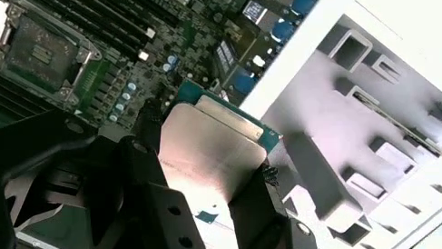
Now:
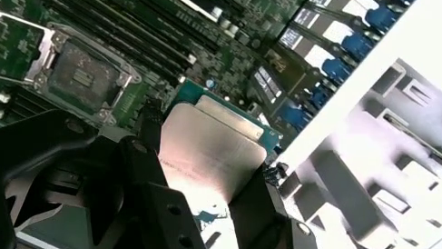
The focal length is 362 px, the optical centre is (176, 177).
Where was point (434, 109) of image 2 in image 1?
[406, 87]
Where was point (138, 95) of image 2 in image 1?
[99, 73]
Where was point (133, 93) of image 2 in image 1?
[94, 70]
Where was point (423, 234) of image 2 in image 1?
[401, 220]
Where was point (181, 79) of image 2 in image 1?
[141, 55]
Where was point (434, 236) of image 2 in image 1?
[413, 223]
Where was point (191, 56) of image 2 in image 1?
[149, 30]
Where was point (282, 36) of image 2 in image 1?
[245, 10]
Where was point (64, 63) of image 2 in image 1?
[22, 38]
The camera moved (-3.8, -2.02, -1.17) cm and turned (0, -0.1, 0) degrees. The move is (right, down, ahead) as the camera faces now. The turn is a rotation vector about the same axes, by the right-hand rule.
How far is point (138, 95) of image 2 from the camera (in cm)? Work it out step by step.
In image 1: (99, 73)
Lens distortion: small
Corrected for the turn = (99, 73) rotated by (0, 0.1, 0) degrees = (100, 73)
Disparity in x = 100 - 138 = -38 px
Pixels from centre = 100 - 176 = -76 px
Depth = (focal length · move right - pixels from centre · move ahead) / disparity = (362 · (-3.8) - (-76) · (-1.17)) / (-38) = (-1375.6 - 88.92) / (-38) = -1464.52 / (-38) = 38.5 cm
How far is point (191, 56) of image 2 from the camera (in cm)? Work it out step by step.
In image 1: (149, 30)
Lens distortion: small
Corrected for the turn = (149, 30) rotated by (0, 0.1, 0) degrees = (150, 30)
Disparity in x = 150 - 191 = -41 px
Pixels from centre = 150 - 176 = -26 px
Depth = (focal length · move right - pixels from centre · move ahead) / disparity = (362 · (-3.8) - (-26) · (-1.17)) / (-41) = (-1375.6 - 30.42) / (-41) = -1406.02 / (-41) = 34.3 cm
